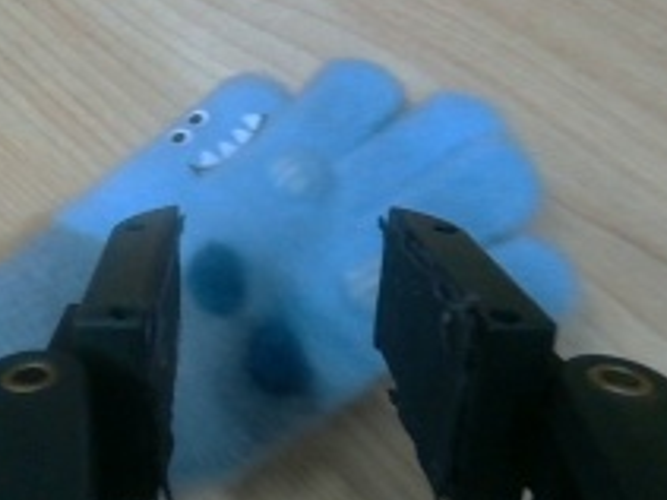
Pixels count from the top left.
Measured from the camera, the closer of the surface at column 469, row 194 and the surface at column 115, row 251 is the surface at column 115, row 251.
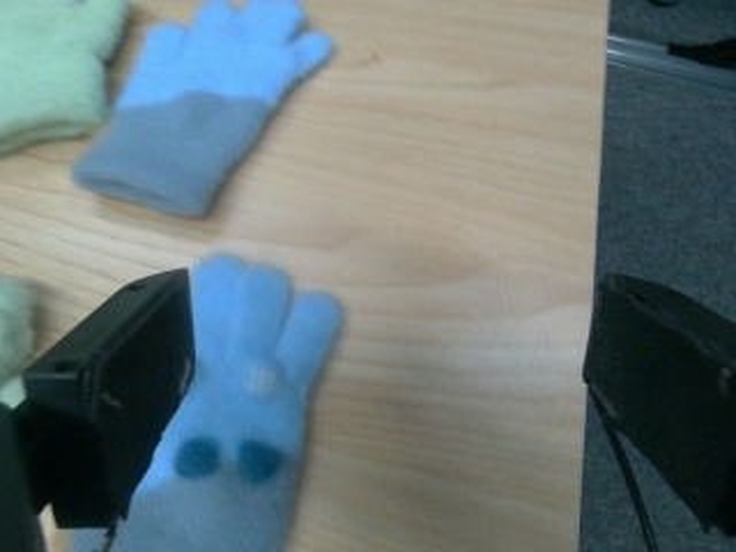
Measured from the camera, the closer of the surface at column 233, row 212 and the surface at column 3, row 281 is the surface at column 3, row 281.
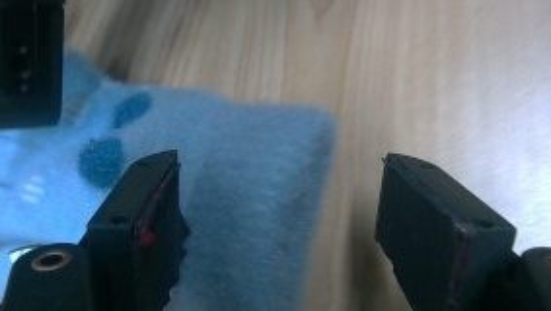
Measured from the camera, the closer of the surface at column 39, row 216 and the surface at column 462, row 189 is the surface at column 462, row 189.
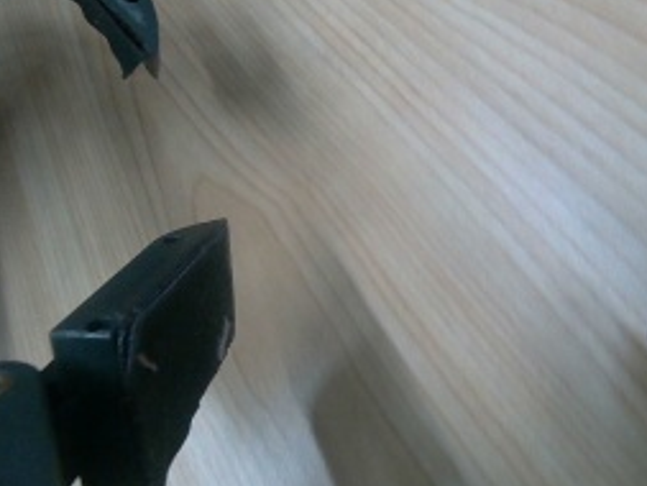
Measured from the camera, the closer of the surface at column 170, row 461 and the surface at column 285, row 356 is the surface at column 170, row 461.
